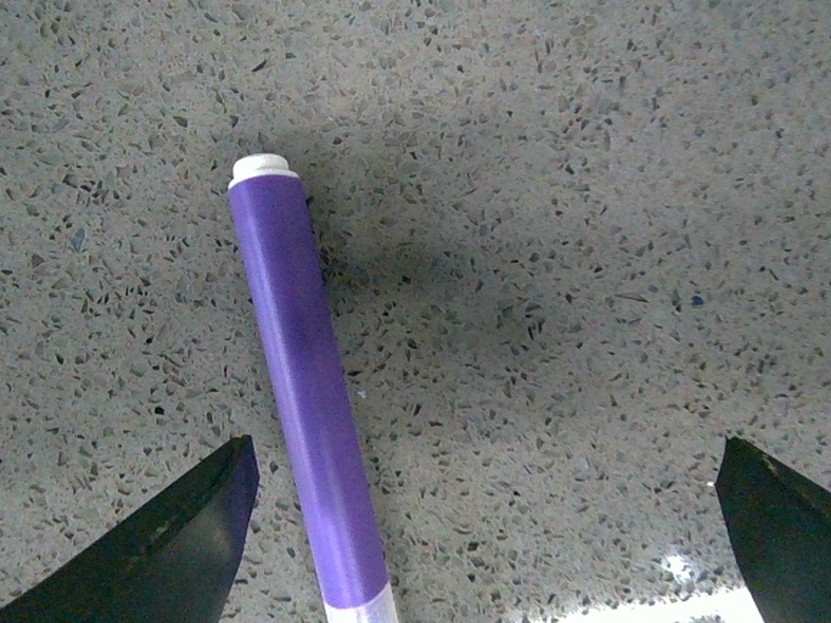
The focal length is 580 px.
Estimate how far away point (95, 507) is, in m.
0.129
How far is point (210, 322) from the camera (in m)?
0.131
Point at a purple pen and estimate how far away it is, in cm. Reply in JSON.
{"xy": [266, 191], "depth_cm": 11.8}
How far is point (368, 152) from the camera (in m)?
0.134
